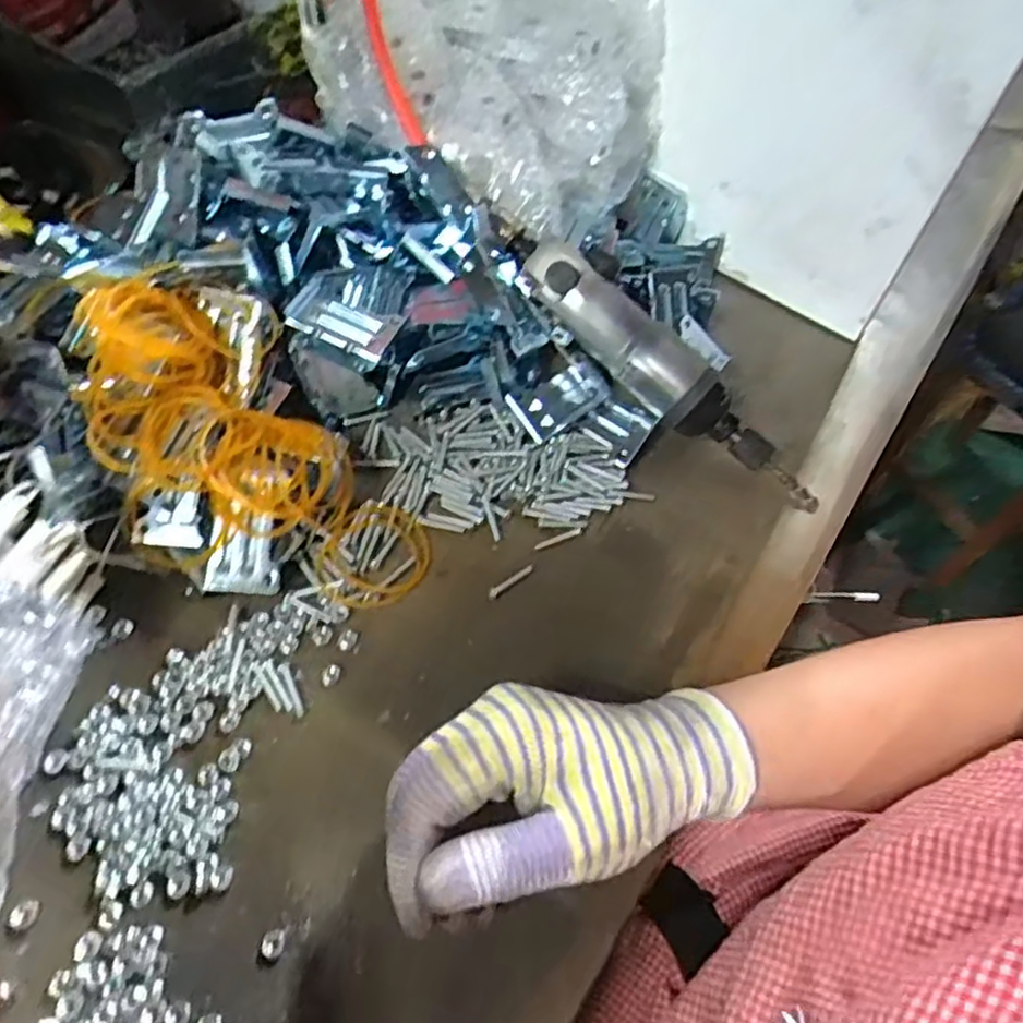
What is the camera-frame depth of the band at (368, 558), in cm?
40.3
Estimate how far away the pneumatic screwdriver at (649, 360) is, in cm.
43.0
